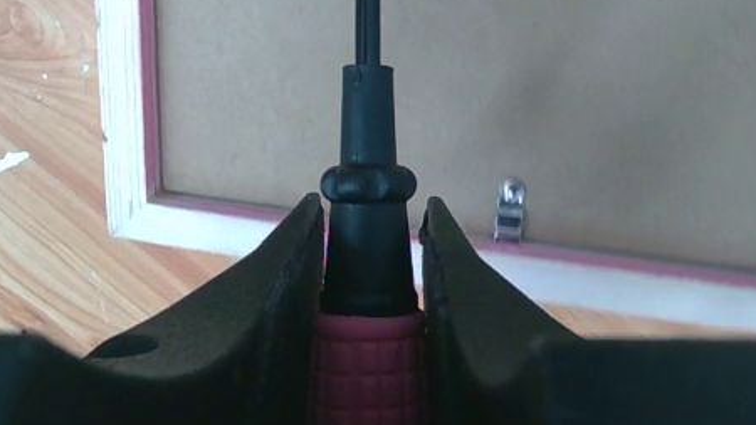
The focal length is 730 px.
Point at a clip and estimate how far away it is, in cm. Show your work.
Location: (511, 209)
Endpoints: (507, 240), (512, 178)
Size in the image = √((512 - 507)² + (240 - 178)²) = 62 px
Physical size ≈ 2.0 cm
Depth = focal length · physical size / size in the image = 730 · 2.0 / 62 = 23.5 cm
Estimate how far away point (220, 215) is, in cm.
23.9
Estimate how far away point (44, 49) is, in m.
0.24
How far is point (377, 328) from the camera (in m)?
0.10
